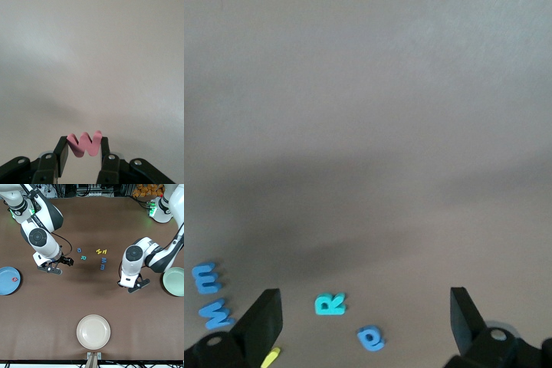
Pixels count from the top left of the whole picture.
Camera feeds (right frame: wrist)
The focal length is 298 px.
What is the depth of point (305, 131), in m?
0.300
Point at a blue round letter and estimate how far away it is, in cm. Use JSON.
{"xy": [370, 337], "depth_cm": 36.3}
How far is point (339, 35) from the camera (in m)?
0.276
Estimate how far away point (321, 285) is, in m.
0.346
